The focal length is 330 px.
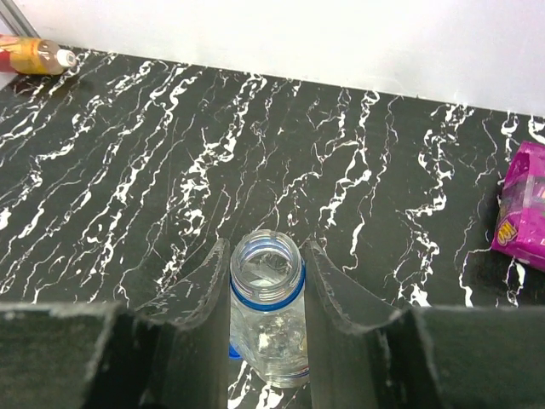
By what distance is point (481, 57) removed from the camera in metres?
0.483

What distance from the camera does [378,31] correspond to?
0.498 m

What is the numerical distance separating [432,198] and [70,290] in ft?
1.659

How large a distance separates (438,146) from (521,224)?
0.603ft

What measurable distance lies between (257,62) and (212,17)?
4.20 inches

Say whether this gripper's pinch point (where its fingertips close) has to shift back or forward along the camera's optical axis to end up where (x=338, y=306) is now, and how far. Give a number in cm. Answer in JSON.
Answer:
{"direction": "back", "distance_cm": 7.1}

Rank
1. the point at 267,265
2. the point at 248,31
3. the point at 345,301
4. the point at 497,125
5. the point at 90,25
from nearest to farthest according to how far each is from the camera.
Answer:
the point at 345,301, the point at 267,265, the point at 497,125, the point at 248,31, the point at 90,25

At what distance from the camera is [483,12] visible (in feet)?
1.427

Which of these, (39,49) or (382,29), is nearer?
(382,29)

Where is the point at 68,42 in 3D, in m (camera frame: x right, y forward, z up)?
(-0.460, 0.732, 0.368)

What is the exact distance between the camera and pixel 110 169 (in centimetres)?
54.1

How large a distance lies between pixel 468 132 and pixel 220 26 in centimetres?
45.1

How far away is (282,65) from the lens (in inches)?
23.90

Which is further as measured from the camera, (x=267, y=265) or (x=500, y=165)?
(x=500, y=165)

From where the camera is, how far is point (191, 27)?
23.60 inches

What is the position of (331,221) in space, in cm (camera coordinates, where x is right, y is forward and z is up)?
(7.7, 45.8, -1.9)

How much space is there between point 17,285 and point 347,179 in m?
0.481

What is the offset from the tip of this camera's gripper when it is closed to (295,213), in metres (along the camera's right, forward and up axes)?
(0.030, 0.320, 0.012)

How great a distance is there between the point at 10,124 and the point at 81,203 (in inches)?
10.67

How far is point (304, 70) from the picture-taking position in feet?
1.972

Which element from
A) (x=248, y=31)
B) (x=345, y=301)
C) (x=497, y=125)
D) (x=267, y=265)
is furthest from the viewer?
(x=248, y=31)

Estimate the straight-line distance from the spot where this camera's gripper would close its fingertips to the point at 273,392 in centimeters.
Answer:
27.4

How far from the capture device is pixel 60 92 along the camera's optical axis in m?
0.657

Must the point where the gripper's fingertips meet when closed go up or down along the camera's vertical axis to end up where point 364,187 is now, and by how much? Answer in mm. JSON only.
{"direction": "up", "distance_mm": 49}

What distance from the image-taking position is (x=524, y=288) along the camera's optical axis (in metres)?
0.391

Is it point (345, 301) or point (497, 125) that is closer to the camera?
point (345, 301)

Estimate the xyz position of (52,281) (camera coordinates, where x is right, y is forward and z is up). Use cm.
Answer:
(-30.1, 44.5, -9.9)
